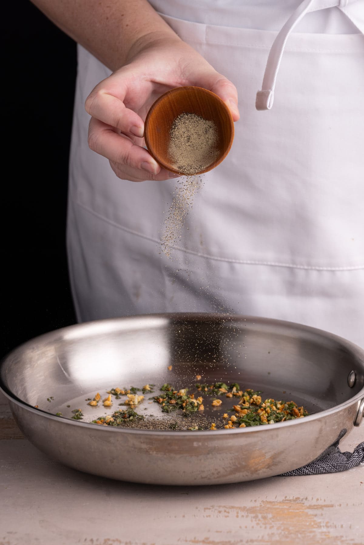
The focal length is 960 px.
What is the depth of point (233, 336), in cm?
91.2
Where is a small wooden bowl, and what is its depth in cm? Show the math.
Location: (190, 106)
Opposite edges: (144, 130), (230, 113)
Apparent size = √((230 - 144)² + (130 - 113)²) = 88 px
True size ≈ 7.5 cm
Distance from the camera = focal length · true size / apparent size = 960 · 7.5 / 88 = 81.8 cm
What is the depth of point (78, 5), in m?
0.947
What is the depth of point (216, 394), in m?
0.860
